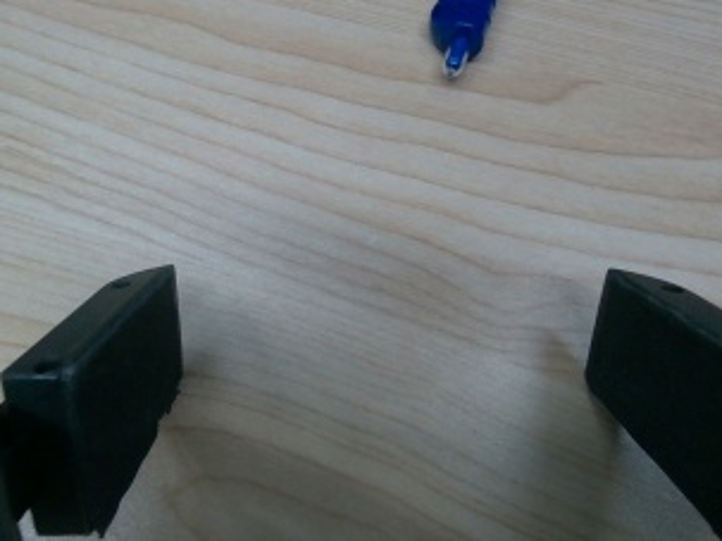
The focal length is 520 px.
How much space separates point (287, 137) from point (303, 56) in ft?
0.098

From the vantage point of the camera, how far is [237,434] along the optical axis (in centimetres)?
9.9

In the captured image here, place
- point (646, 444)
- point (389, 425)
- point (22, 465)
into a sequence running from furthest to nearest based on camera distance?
point (389, 425) > point (646, 444) > point (22, 465)

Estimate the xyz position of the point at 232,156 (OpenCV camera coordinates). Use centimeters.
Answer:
(-3.2, -2.8, 12.6)

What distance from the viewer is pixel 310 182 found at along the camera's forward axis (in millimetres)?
124

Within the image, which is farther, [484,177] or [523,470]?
[484,177]

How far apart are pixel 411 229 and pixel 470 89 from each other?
0.048 meters

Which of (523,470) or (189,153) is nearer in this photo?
(523,470)

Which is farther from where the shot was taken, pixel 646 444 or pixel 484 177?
pixel 484 177

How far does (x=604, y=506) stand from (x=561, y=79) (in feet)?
0.347

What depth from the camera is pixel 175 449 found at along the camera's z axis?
97mm

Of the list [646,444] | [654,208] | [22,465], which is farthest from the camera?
[654,208]

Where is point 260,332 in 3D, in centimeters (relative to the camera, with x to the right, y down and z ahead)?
(-2.1, 1.3, 10.7)

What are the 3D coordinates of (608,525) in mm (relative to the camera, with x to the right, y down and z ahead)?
(45, 46, 96)

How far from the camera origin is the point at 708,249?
0.122m

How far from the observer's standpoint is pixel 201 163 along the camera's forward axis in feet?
0.410

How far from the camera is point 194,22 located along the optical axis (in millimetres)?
149

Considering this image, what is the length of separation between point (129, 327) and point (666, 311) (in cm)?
7.7

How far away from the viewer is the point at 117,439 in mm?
69

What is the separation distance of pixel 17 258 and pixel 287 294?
6.2cm

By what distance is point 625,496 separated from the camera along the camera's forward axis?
0.098 metres

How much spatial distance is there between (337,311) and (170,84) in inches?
3.13

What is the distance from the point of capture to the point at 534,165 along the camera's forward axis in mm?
129
